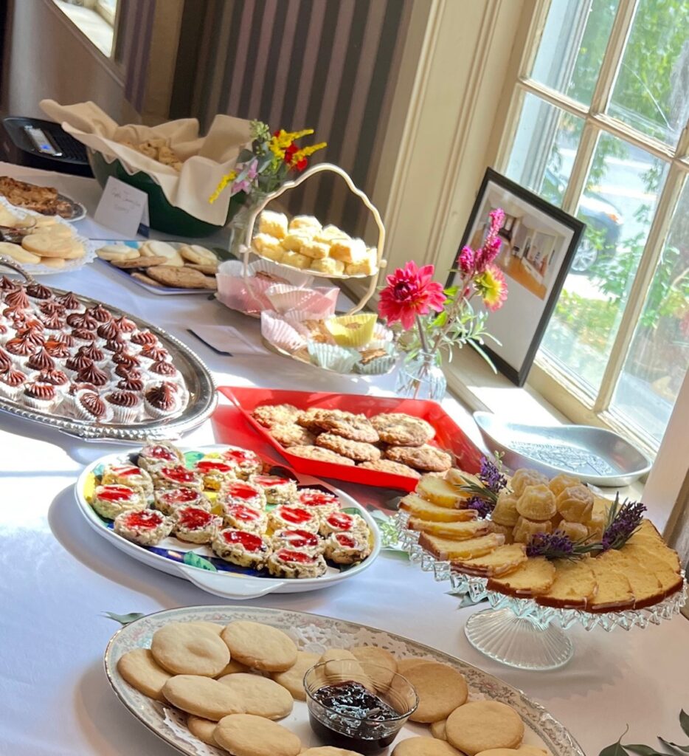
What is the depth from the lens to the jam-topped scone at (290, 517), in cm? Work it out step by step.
Opposite edges: (268, 517), (319, 520)
Actual span across the view ≈ 6.2 cm
Span in the image = √((319 - 268)² + (520 - 517)²) = 51 px
Focal length ≈ 1040 px
Distance from the camera = focal length · actual span / span in the image = 1040 · 6.2 / 51 = 126.4 cm
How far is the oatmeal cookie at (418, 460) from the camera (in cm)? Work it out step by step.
Opposite edges: (387, 459), (451, 457)
Actual span across the view ≈ 9.2 cm
Span in the image = √((451 - 387)² + (459 - 457)²) = 64 px
Distance from the camera = focal length · actual span / span in the image = 1040 · 9.2 / 64 = 149.5 cm
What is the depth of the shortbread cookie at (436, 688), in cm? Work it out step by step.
Opposite edges: (406, 678), (465, 679)
Actual span across the view ≈ 5.6 cm
Span in the image = √((465 - 406)² + (679 - 678)²) = 59 px
Distance from the camera = focal length · actual span / span in the image = 1040 · 5.6 / 59 = 98.7 cm
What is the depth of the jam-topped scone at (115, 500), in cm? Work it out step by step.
Opposite edges: (90, 503), (147, 500)
Actual span across the view ≈ 6.5 cm
Span in the image = √((147 - 90)² + (503 - 500)²) = 57 px
Distance from the camera = focal length · actual span / span in the image = 1040 · 6.5 / 57 = 118.6 cm
